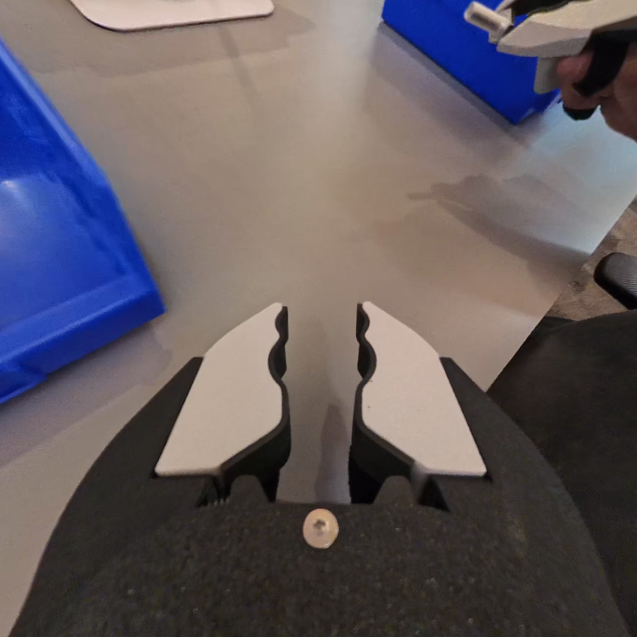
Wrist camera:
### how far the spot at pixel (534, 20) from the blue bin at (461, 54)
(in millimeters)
247 mm

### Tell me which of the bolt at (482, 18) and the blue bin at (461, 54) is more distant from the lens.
the blue bin

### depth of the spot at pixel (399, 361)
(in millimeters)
90 mm

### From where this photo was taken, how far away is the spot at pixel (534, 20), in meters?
0.209 m

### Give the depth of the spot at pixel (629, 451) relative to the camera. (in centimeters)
15.7 cm

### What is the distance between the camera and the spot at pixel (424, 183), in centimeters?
31.0 cm

